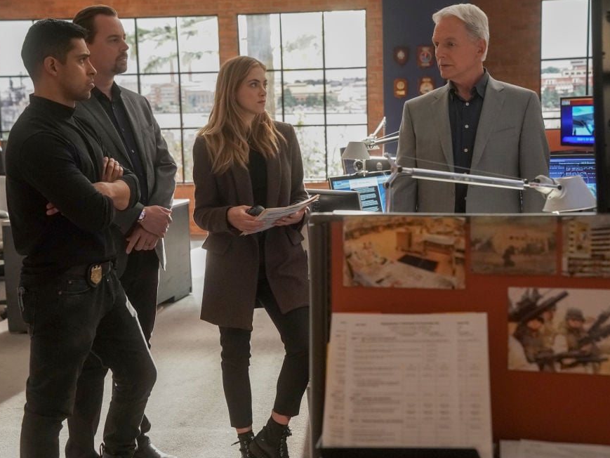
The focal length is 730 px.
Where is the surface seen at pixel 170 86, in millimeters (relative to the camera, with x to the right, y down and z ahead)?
(-1768, -1864, 9530)

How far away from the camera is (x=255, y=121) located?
2.46 m

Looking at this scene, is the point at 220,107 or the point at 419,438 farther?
the point at 220,107

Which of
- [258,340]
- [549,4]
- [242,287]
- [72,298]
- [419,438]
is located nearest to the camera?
[419,438]

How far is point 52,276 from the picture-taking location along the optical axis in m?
1.90

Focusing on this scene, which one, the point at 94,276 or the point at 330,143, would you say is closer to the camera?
the point at 94,276

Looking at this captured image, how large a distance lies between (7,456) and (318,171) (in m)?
7.02

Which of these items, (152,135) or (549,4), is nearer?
(152,135)

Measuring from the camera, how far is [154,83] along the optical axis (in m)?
9.55

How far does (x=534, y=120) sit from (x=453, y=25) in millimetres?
373

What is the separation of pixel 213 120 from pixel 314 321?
1342mm

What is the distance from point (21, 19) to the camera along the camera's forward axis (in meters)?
9.51

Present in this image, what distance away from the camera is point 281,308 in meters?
2.35

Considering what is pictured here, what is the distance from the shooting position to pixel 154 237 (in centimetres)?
238

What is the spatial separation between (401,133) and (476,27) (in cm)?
39

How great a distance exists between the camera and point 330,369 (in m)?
1.13

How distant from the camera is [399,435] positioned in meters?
1.11

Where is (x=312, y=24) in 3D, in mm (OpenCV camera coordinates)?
(98, -2607, 9257)

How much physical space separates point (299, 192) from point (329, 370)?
1.48 metres

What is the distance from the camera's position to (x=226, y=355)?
2446 mm

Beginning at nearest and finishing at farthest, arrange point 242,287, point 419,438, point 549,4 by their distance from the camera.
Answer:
point 419,438, point 242,287, point 549,4

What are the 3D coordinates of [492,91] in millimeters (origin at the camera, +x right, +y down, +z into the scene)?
(560, -410, 2171)

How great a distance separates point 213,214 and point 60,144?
0.62 m
